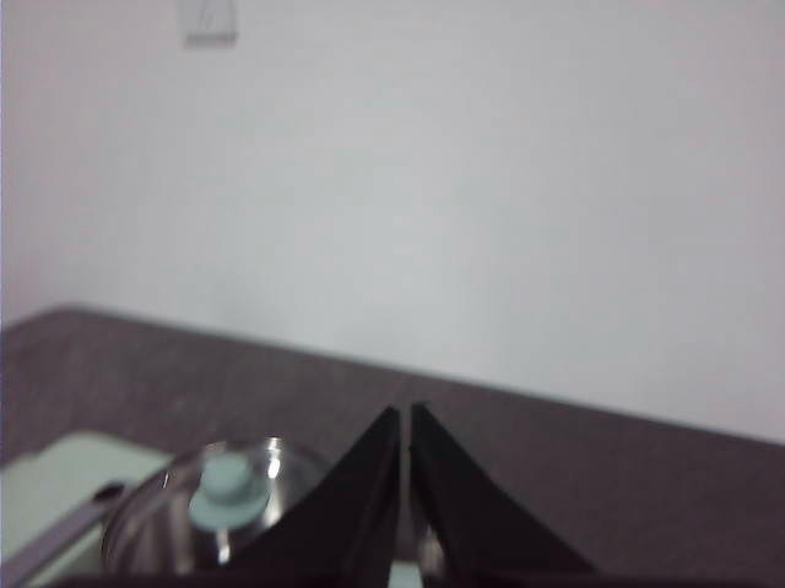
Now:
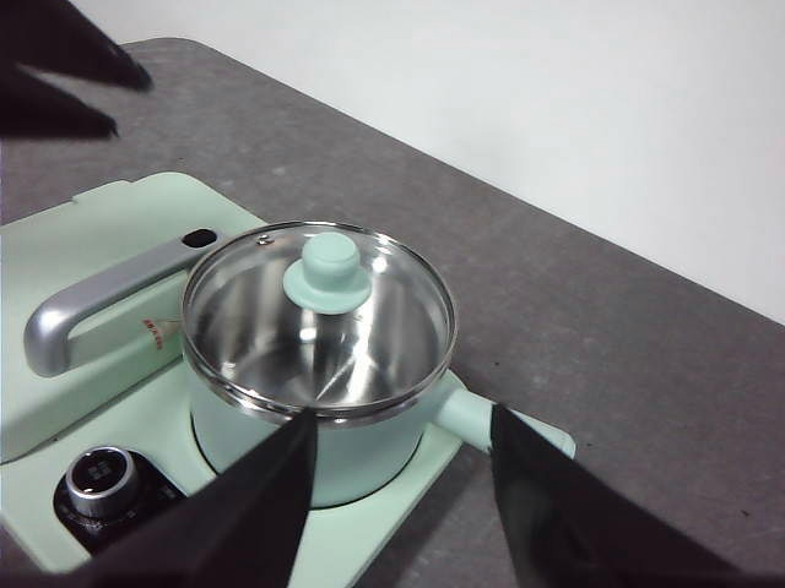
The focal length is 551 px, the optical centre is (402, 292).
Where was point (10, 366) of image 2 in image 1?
out of view
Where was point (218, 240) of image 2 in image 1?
[126, 488]
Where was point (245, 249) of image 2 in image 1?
[152, 490]
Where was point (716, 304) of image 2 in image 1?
[588, 416]
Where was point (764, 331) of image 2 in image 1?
[632, 428]
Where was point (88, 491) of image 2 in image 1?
out of view
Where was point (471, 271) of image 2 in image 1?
hidden
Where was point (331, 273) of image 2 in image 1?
[231, 490]
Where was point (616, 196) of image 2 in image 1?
[479, 348]
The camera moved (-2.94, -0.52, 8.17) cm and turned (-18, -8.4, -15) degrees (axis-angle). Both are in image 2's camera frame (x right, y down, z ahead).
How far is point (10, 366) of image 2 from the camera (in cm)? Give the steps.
In image 1: out of view, so can't triangulate
Depth ~ 31.9 cm
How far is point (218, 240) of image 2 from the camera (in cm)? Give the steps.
In image 1: (126, 488)
Lens distortion: small
With the camera's turn undone = (126, 488) rotated by (18, 8.4, 15) degrees = (214, 243)
Disparity in x = 214 - 218 = -4 px, too small to triangulate
Depth ~ 37.9 cm
